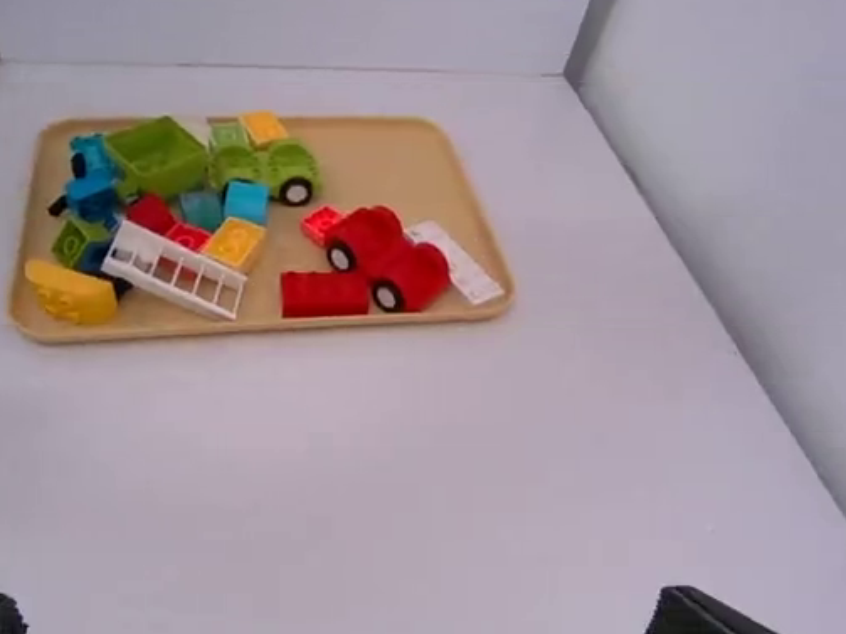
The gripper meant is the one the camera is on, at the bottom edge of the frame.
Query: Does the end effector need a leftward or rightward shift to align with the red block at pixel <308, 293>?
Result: Pretty sure it's left.
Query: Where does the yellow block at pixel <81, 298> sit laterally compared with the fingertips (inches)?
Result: Close to 6.8 inches to the left.
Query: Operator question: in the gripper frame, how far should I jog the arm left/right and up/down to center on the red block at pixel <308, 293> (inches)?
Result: In the gripper's own frame, pointing the fingers straight at the red block at pixel <308, 293> calls for a shift of 0.9 inches to the left and 3.0 inches down.
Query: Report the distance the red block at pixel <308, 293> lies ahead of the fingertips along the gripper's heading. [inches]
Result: The red block at pixel <308, 293> is 15.4 inches ahead.
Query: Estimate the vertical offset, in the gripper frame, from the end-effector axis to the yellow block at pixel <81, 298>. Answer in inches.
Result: In the tool frame, the vertical correction needed to align with the yellow block at pixel <81, 298> is 2.7 inches down.
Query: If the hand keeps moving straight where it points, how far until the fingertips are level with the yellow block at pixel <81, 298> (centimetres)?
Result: Looks like 35.4 centimetres.
